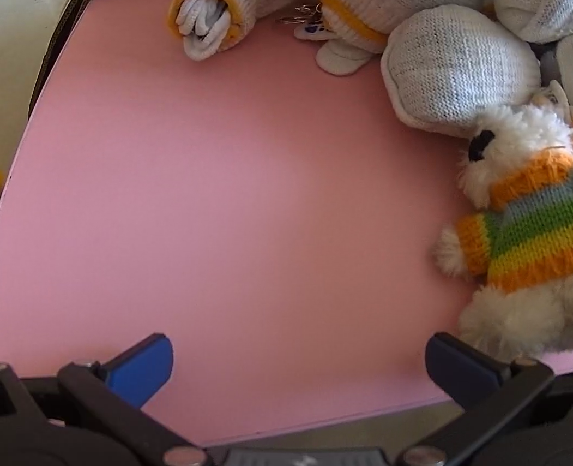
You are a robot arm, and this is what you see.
Of the point at <294, 55> and the point at <229, 228>, the camera is closer to the point at <229, 228>.
The point at <188, 84> has a depth from the camera of 22 cm.
The depth of the point at <363, 24> is 19 cm.
Comparing the point at <24, 172> and the point at <418, 305>, the more distant object is the point at <24, 172>.
